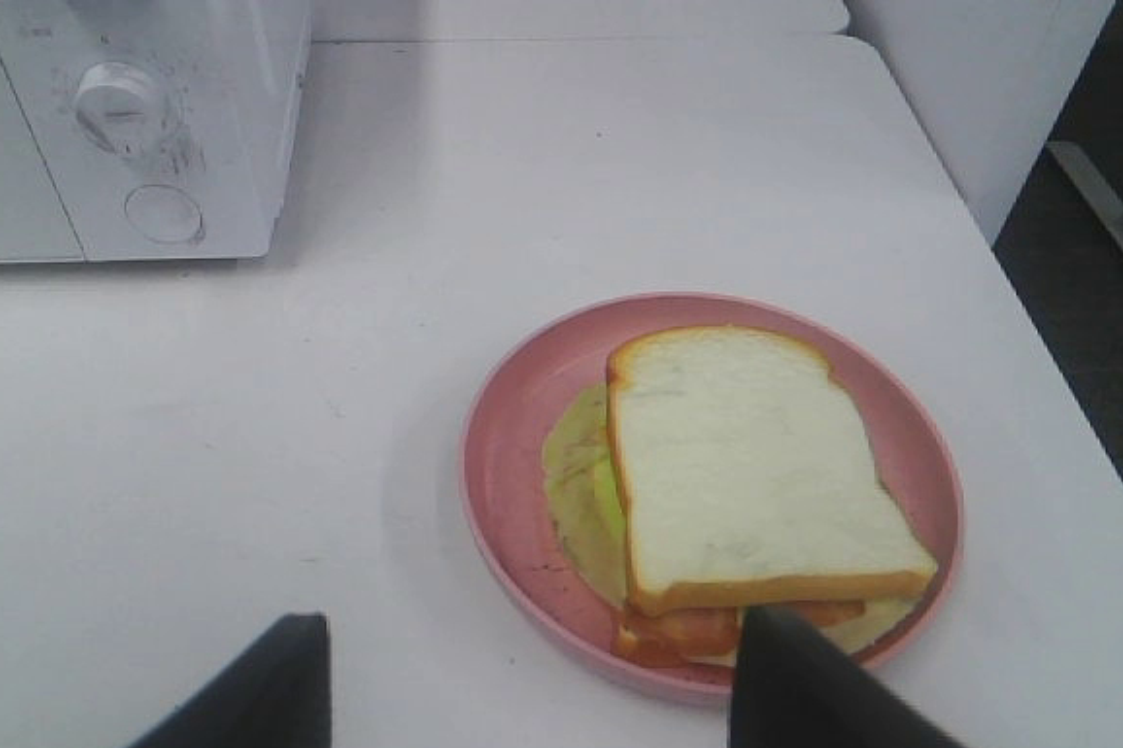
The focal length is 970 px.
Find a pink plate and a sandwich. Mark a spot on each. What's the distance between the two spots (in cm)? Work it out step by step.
Pink plate: at (515, 416), depth: about 44.5 cm
Sandwich: at (747, 488), depth: about 37.0 cm
Offset in the image plane: about 9.4 cm
Depth offset = 44.5 - 37.0 = 7.5 cm
Total distance = sqrt(offset in the image plane^2 + depth offset^2) = sqrt(9.4^2 + 7.5^2) = 12.0 cm
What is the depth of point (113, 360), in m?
0.48
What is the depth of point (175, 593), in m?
0.40
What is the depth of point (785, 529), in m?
0.36
